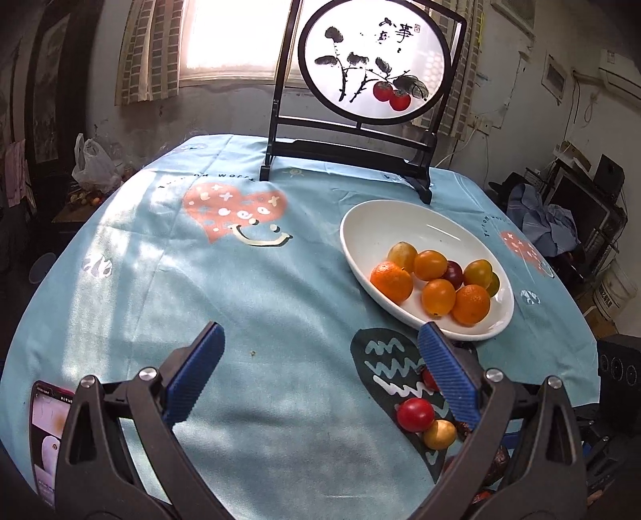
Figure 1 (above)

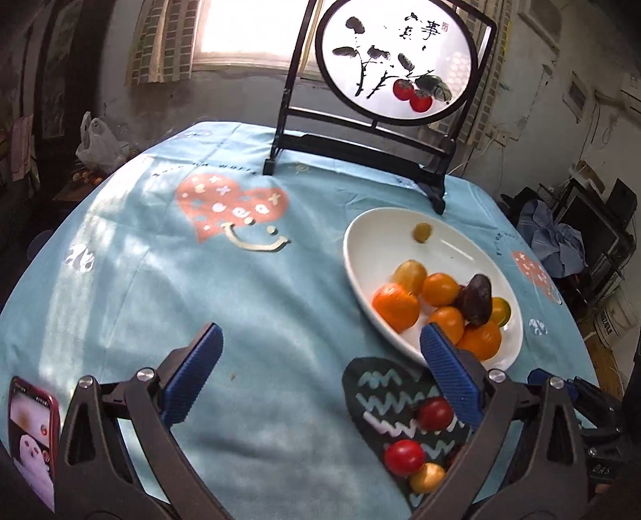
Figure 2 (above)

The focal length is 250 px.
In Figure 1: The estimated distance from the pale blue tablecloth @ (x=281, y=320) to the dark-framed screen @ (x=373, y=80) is 461 mm.
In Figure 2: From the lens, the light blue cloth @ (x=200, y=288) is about 204 mm away.
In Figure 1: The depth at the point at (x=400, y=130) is 1036 mm.
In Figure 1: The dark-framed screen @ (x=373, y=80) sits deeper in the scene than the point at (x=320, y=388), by 215 mm.
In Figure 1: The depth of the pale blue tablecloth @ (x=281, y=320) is 216 mm.
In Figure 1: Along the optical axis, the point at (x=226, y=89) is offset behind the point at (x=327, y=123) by 414 mm.
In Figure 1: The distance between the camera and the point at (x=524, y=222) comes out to 854 mm.
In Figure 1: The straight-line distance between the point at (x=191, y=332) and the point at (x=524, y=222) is 1275 mm.
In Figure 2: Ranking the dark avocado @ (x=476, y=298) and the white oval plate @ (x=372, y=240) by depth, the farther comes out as the white oval plate.
